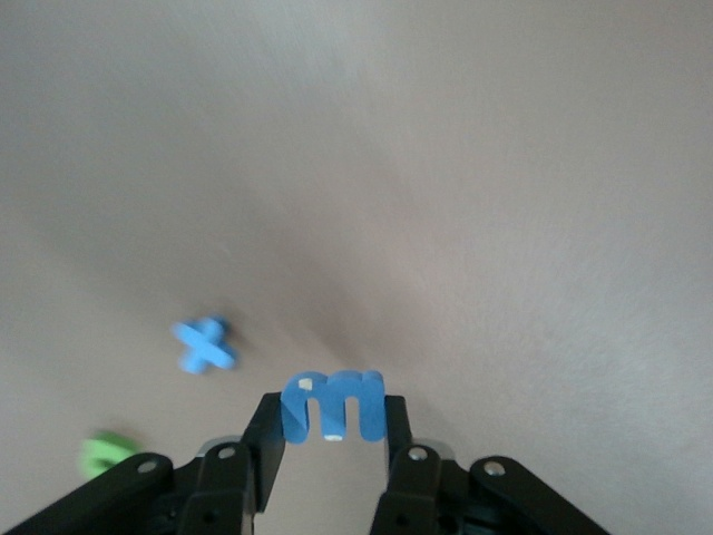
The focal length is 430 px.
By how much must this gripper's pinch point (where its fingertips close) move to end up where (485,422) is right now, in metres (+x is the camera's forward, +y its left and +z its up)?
(0.035, -0.068, -0.008)

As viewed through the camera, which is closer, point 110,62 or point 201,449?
point 110,62

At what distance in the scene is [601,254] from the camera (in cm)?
18.2

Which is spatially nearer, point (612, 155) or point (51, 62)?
point (612, 155)

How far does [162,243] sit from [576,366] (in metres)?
0.199

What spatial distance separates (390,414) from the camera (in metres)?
0.144

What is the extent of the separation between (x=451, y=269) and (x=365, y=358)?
0.187 feet

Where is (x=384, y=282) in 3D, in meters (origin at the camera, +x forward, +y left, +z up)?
(0.195, -0.011, -0.005)

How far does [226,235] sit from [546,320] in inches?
5.89

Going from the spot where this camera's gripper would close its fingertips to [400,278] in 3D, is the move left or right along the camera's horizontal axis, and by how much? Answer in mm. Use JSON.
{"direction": "right", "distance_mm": 28}

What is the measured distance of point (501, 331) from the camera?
192mm

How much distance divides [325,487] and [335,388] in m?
0.096

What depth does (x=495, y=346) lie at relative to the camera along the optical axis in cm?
19.4

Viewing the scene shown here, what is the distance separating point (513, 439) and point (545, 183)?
116 millimetres

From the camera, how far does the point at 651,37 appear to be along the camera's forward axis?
168 mm

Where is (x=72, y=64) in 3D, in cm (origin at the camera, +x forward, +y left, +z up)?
(19.8, 13.3, 9.6)

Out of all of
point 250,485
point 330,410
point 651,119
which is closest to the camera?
point 250,485

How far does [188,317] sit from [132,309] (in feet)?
0.098

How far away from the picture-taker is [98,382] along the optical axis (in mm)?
221

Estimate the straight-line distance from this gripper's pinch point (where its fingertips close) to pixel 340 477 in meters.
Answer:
0.062

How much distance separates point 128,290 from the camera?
211 millimetres

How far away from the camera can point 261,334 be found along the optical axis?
206mm

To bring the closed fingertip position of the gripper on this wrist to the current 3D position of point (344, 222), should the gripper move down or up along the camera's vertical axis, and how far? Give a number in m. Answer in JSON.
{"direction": "up", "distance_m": 0.085}

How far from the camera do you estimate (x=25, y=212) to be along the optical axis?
21.2cm

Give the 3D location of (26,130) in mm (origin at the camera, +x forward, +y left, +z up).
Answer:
(206, 160, 68)

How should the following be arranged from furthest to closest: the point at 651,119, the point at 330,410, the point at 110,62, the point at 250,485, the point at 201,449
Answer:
the point at 201,449 → the point at 110,62 → the point at 651,119 → the point at 330,410 → the point at 250,485

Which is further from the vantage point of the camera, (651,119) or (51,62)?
(51,62)
